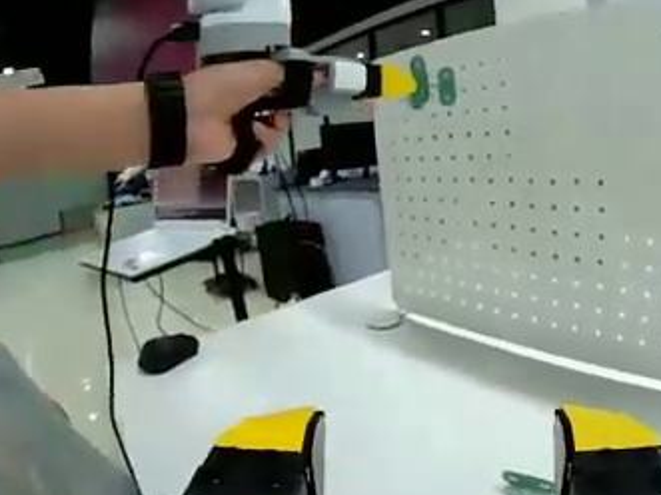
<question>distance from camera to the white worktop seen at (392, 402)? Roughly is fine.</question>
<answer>approximately 16 in</answer>
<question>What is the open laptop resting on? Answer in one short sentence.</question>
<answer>The laptop is on a table with dark legs.</answer>
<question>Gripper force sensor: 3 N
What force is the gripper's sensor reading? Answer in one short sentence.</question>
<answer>The gripper force sensor reads 3 N.</answer>
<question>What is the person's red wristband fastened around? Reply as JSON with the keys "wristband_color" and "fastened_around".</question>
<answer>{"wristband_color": "black, not red", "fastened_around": "the person's wrist"}</answer>
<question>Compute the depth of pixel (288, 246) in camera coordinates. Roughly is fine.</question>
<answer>approximately 109 in</answer>
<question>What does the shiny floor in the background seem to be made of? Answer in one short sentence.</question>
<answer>It seems to be made of polished tile.</answer>
